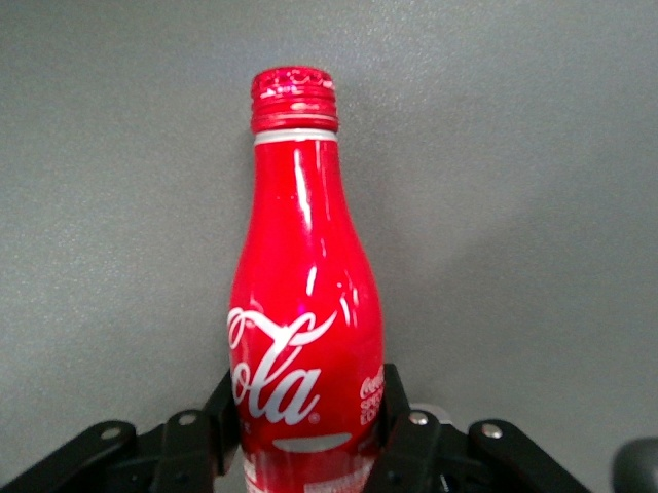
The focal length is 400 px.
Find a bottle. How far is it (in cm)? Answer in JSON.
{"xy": [304, 310], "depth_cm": 10.7}
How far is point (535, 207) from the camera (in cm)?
16.3
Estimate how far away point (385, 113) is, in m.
0.15
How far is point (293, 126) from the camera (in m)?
0.11
